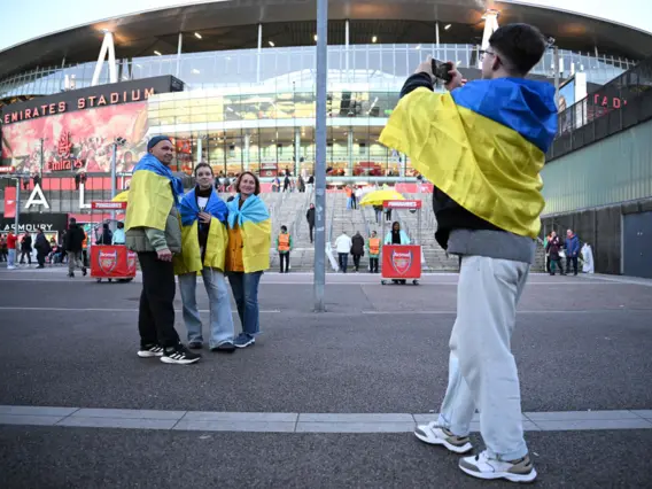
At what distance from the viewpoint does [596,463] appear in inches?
90.5

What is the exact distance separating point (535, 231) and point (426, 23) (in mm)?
63688

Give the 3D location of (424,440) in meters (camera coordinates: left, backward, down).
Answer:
(-0.52, -2.53, 1.03)

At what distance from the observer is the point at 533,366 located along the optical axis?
427 cm

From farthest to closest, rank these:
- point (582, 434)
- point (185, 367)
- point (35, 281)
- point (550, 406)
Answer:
1. point (35, 281)
2. point (185, 367)
3. point (550, 406)
4. point (582, 434)

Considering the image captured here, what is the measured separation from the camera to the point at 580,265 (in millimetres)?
20602

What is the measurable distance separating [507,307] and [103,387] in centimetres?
301

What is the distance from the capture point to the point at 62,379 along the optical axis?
3903mm

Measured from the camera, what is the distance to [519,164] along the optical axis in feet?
7.26

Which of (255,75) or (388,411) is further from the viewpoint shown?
(255,75)

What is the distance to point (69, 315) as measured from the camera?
7586 mm

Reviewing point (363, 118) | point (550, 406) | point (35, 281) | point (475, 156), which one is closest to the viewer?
point (475, 156)

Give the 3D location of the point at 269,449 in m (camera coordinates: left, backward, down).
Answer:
(0.29, -2.49, 1.05)

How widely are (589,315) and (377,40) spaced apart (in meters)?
61.2

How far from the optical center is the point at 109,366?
4.33 m

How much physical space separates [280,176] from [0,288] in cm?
4022

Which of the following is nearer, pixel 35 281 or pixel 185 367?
pixel 185 367

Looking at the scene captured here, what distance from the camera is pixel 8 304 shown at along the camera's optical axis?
8.83 meters

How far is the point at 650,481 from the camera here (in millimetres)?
2088

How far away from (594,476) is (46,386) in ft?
12.0

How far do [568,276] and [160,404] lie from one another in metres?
17.4

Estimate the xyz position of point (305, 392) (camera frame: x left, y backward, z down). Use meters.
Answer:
(0.15, -3.55, 1.08)

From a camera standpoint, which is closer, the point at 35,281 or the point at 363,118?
the point at 35,281
